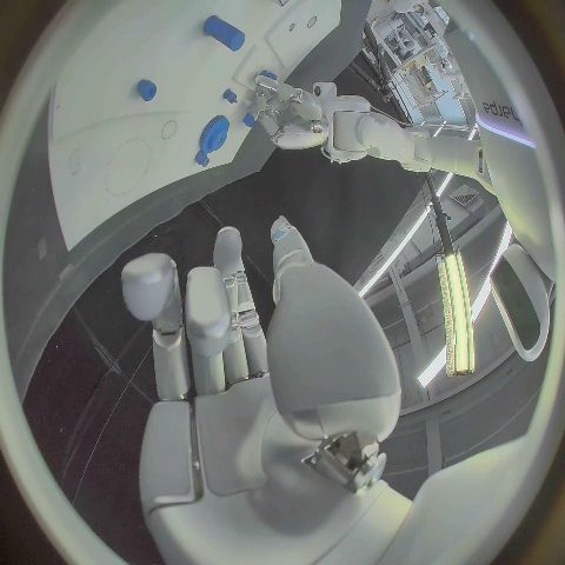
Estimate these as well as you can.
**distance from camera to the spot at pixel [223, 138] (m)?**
0.226 metres.

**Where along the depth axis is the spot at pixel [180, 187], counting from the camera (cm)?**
27.1 centimetres.

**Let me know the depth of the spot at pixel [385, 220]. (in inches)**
44.6 inches.

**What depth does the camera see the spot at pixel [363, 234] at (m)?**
1.168 metres.

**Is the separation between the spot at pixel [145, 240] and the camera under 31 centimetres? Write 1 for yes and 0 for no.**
0

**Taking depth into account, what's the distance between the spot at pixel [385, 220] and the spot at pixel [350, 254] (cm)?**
40.9 centimetres.

